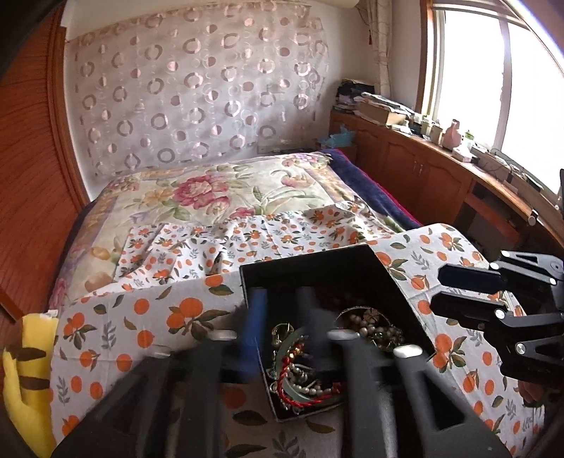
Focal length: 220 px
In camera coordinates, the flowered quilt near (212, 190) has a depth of 929 mm.
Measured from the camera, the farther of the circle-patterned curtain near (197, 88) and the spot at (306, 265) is the circle-patterned curtain near (197, 88).
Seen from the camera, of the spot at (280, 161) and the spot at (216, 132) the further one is the spot at (216, 132).
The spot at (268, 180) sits 1007 mm from the camera.
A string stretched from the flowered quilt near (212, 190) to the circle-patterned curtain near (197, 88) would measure 1156 mm.
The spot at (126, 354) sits 155 mm from the camera.
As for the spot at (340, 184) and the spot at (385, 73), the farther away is the spot at (385, 73).
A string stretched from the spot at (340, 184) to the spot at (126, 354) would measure 1056 mm.
